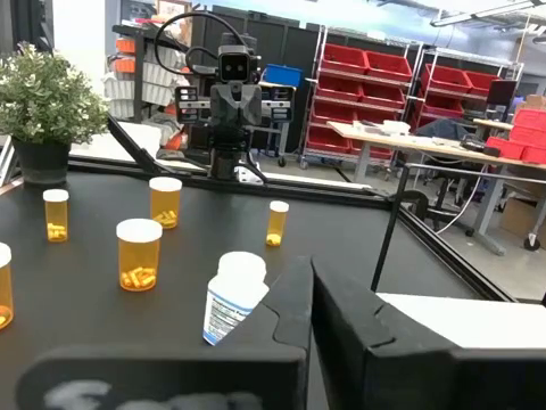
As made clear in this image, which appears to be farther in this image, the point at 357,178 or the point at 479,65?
the point at 479,65

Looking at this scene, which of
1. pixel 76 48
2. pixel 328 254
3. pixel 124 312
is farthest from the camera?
pixel 76 48

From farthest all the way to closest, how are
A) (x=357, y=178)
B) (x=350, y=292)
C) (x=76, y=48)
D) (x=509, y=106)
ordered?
1. (x=509, y=106)
2. (x=76, y=48)
3. (x=357, y=178)
4. (x=350, y=292)

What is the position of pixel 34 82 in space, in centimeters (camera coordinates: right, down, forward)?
(-34.4, -17.6, 52.7)

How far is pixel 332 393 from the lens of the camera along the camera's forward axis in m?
0.079

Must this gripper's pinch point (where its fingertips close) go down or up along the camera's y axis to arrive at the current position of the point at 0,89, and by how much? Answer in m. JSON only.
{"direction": "up", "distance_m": 0.183}

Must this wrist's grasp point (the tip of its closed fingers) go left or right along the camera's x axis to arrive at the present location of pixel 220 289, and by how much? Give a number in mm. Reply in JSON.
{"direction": "left", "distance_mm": 55}

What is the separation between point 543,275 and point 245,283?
310.6cm

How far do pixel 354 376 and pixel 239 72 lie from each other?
0.559 metres

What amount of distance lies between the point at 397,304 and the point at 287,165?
4.164 meters

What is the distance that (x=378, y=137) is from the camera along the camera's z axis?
265.5 cm

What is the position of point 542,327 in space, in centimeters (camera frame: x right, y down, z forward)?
(26.2, 11.9, 35.5)

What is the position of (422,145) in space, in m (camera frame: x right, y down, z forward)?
(1.077, -0.430, 2.651)

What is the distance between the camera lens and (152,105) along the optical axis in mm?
2655

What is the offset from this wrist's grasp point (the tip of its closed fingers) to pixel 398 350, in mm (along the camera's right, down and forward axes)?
(9, 3, -54)

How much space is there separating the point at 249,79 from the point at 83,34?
3459mm

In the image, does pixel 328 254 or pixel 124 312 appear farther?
pixel 328 254

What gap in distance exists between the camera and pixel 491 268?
264.4 centimetres

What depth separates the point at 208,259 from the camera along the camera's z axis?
1.573 ft

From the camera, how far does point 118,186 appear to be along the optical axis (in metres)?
0.677

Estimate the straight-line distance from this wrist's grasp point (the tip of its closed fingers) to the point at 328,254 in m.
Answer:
0.443

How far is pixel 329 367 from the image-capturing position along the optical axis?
0.081 meters

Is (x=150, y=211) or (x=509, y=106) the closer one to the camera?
(x=150, y=211)

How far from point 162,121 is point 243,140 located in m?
2.298

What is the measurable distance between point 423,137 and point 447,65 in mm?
2092

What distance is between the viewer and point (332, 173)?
4.418 meters

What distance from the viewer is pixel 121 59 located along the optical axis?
2483mm
